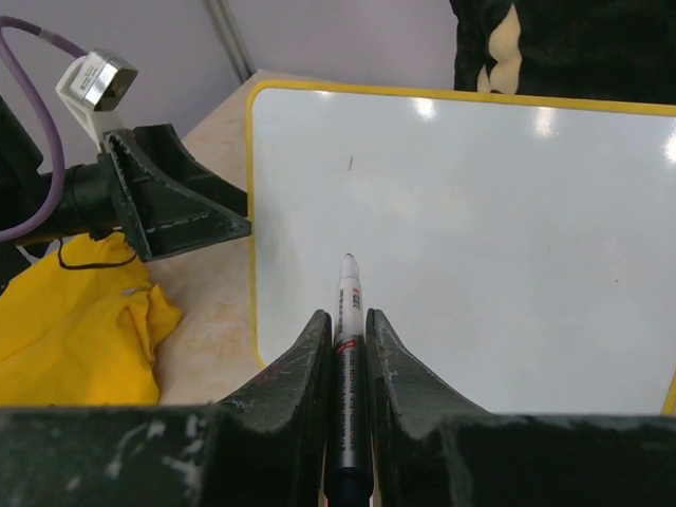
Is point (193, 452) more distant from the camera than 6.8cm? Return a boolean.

false

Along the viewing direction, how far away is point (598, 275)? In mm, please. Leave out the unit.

279

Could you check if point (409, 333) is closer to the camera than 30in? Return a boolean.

true

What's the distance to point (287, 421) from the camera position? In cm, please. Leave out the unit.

6.3

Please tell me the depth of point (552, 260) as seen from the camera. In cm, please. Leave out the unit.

29.2

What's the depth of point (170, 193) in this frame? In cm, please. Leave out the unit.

35.1

